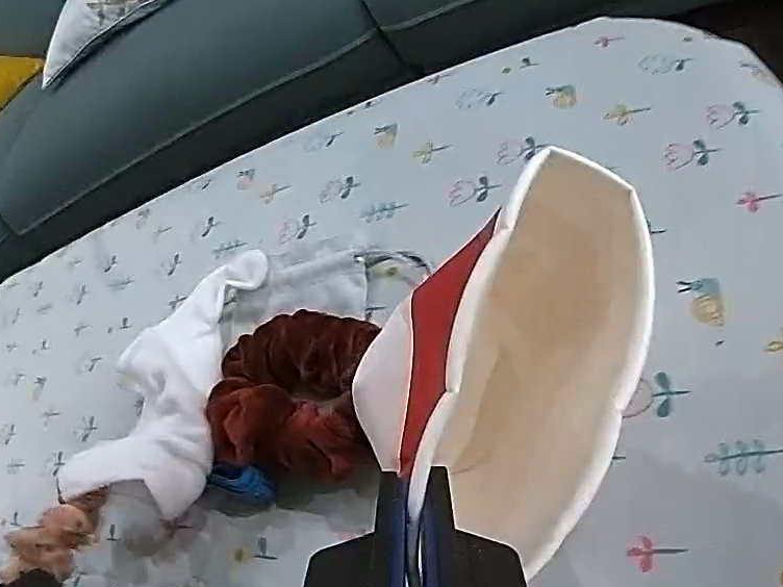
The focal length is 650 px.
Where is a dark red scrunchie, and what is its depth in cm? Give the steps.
Position in the image: (267, 420)
Opposite edges: (282, 471), (310, 311)
Size in pixels = √((310 - 282)² + (471 - 311)²) = 162 px
Actual size ≈ 6.1 cm
Depth = focal length × actual size / size in pixels = 650 × 6.1 / 162 = 24.5 cm
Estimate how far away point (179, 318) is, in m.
0.28
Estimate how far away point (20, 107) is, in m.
1.04
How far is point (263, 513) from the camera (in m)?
0.24
